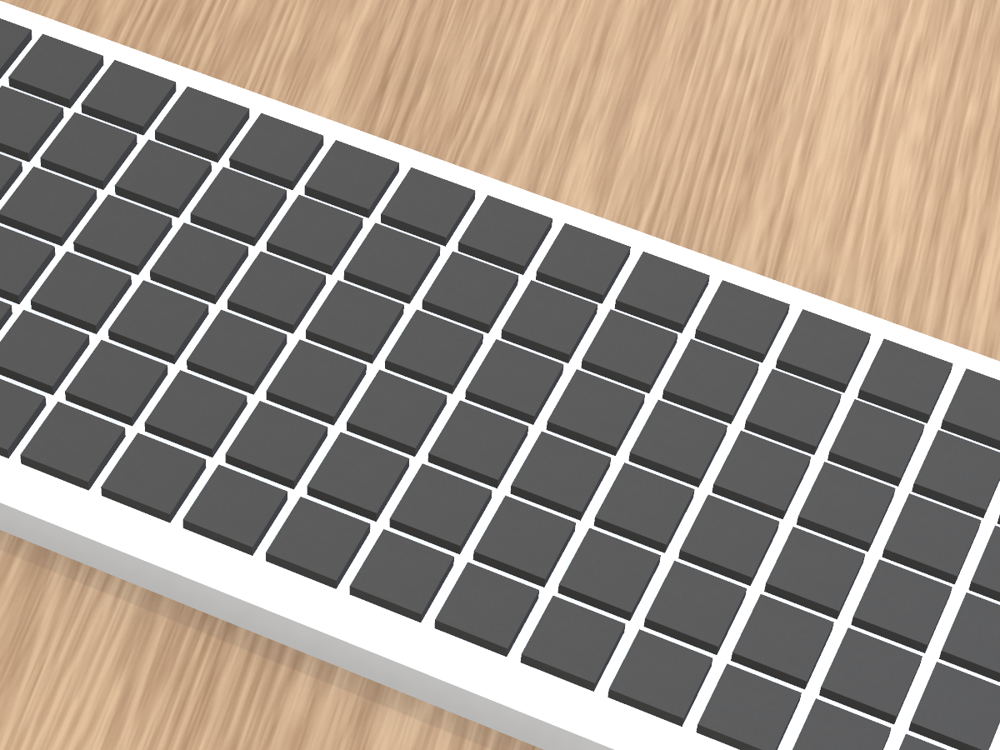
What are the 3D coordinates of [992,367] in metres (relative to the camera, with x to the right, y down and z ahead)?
(0.108, -0.002, 0.673)

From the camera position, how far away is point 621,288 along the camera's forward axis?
2.237 feet

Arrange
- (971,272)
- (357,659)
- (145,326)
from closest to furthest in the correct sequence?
(357,659) < (145,326) < (971,272)

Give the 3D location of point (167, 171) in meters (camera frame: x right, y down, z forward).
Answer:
(-0.075, -0.046, 0.693)

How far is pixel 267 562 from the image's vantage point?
0.63 meters

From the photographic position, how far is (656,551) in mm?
636

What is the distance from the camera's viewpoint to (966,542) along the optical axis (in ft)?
2.09

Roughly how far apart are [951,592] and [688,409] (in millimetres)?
70

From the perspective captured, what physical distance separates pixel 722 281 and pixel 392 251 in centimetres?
7.3

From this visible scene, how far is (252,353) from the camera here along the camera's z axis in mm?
661

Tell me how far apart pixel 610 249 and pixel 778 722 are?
12.8 cm

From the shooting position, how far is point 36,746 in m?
0.61

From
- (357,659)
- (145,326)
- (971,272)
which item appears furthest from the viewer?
(971,272)

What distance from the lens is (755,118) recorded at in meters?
0.74

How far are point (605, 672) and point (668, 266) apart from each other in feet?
0.35

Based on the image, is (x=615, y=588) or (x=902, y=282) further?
(x=902, y=282)

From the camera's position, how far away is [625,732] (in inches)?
23.93

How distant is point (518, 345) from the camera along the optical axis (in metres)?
0.67

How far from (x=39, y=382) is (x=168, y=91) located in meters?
0.09

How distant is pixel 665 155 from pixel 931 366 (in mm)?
95

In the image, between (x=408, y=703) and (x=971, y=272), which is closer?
(x=408, y=703)

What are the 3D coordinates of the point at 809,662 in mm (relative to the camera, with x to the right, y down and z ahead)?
(62, 58, 617)
